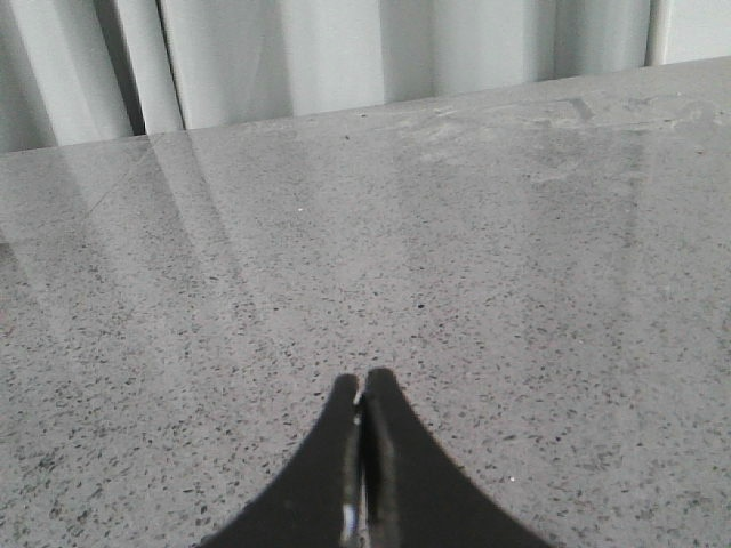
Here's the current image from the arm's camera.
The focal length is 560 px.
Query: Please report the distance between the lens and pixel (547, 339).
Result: Approximately 0.243 meters.
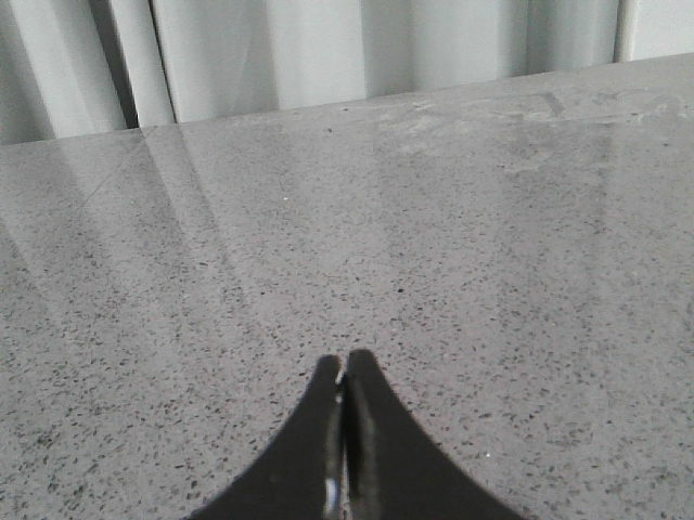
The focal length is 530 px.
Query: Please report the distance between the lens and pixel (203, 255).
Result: Approximately 0.337 meters.
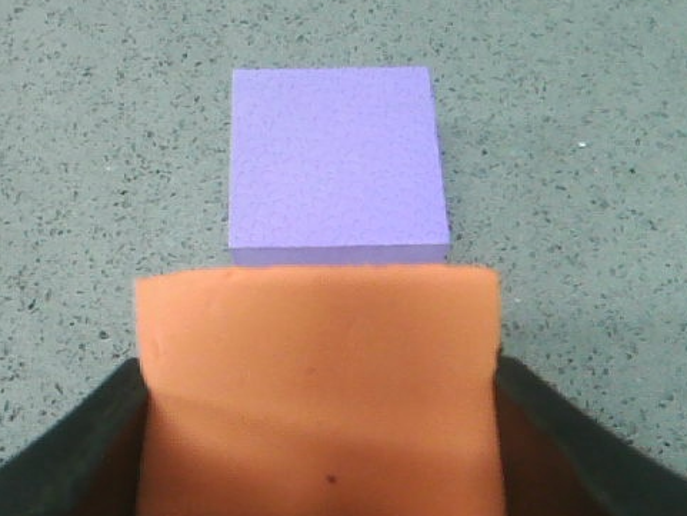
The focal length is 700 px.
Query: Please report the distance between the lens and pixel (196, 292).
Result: Approximately 0.106 meters.
